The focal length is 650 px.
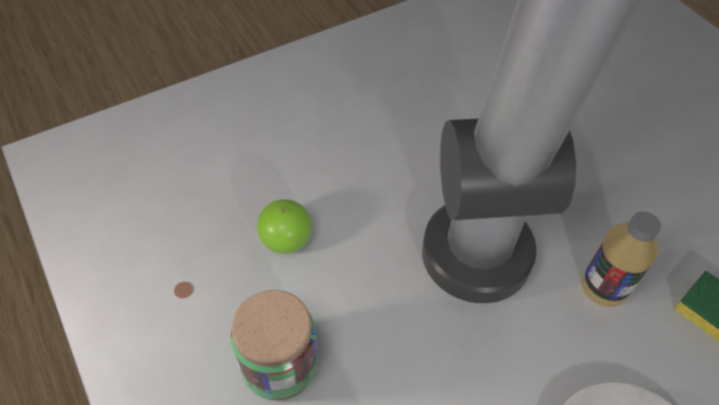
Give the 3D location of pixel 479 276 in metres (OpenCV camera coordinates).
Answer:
(0.139, 0.086, 0.756)

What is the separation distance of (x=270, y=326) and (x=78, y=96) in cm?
151.8

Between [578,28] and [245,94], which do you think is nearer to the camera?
[578,28]

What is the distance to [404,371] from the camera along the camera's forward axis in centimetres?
72.4

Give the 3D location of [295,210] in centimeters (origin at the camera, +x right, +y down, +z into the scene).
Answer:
(-7.6, 0.9, 77.8)

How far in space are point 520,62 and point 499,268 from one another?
329 mm

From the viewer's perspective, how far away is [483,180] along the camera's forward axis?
0.621 m

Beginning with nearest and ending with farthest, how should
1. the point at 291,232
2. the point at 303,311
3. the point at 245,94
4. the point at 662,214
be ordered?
the point at 303,311 → the point at 291,232 → the point at 662,214 → the point at 245,94

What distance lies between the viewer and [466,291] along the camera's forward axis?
75.4cm

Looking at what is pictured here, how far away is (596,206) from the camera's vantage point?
0.862 metres

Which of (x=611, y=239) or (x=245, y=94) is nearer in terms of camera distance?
(x=611, y=239)

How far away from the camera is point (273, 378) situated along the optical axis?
25.40 inches

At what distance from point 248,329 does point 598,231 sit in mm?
469

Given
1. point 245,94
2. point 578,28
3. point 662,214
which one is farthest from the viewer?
point 245,94

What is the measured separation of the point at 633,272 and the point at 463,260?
0.184 meters

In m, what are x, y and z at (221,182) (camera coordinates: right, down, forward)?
(-0.185, -0.026, 0.874)

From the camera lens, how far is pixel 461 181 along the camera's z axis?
24.45 inches

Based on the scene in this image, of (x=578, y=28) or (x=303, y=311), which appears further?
(x=303, y=311)

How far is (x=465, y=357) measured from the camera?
0.735m

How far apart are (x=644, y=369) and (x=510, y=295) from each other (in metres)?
0.165

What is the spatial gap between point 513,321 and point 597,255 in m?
0.121

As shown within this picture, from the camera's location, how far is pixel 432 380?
2.358 feet

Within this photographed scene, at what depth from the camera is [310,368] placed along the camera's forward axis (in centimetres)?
68.0
